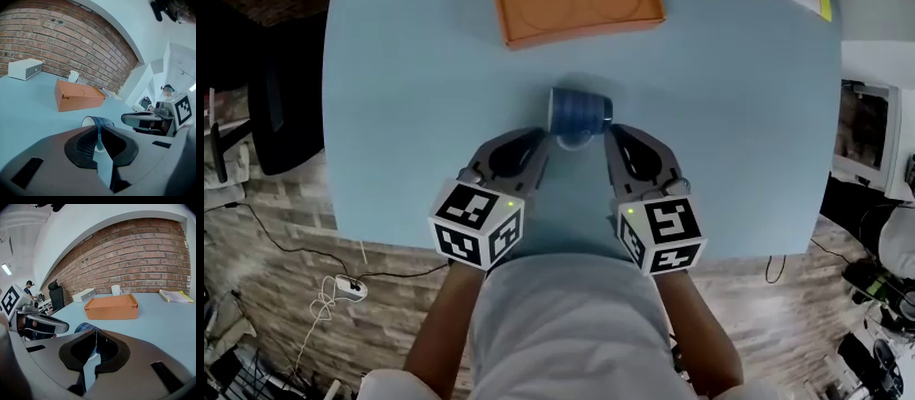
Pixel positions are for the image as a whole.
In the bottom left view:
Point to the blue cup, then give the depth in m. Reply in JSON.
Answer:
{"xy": [83, 327], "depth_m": 0.154}

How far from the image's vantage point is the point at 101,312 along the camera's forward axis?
0.870ft

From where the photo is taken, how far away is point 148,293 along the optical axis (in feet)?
1.336

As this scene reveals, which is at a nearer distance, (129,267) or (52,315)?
(129,267)

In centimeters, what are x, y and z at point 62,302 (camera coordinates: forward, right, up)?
(94.7, -64.4, -1.8)

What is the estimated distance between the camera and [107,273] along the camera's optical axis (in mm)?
548

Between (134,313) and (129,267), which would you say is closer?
(134,313)

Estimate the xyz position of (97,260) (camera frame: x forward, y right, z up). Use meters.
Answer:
(0.529, -0.003, 0.442)

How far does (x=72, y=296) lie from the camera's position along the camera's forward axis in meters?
1.067

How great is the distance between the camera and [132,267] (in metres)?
0.413

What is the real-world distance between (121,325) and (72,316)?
316mm

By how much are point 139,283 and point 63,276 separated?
1196 millimetres

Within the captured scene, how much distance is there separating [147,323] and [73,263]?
985 mm

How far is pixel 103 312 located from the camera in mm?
261

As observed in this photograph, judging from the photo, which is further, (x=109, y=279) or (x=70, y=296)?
(x=70, y=296)

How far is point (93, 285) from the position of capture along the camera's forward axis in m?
0.705

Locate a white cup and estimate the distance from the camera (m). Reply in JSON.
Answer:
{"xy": [115, 290], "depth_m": 0.475}

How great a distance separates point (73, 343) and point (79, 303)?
0.541m

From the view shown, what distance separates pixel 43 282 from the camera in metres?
1.763
